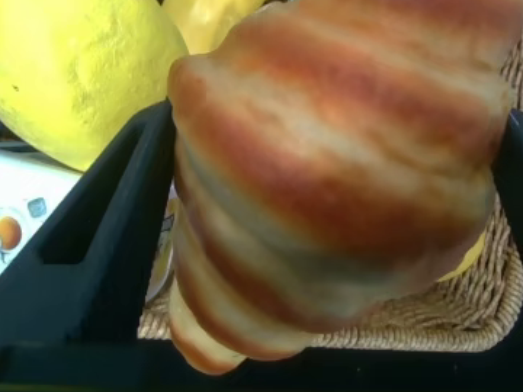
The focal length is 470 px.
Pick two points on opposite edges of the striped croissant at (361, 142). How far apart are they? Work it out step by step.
True size ≈ 6.6 cm
Edge pixels: (280, 4), (440, 276)
Size in pixels = sqrt((440 - 280)^2 + (276 - 4)^2) = 316 px
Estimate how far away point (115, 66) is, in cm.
13.2
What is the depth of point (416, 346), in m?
0.207
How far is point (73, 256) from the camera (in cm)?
8.2
